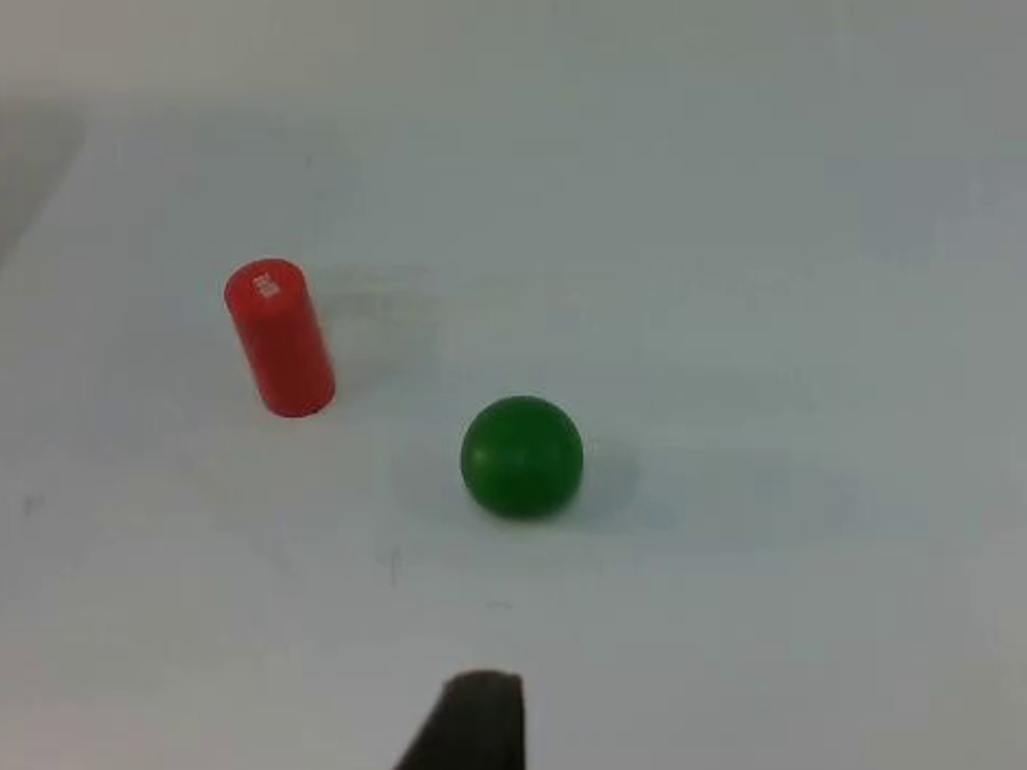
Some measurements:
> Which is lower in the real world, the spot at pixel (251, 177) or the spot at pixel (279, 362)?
the spot at pixel (251, 177)
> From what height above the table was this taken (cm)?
38.8 cm
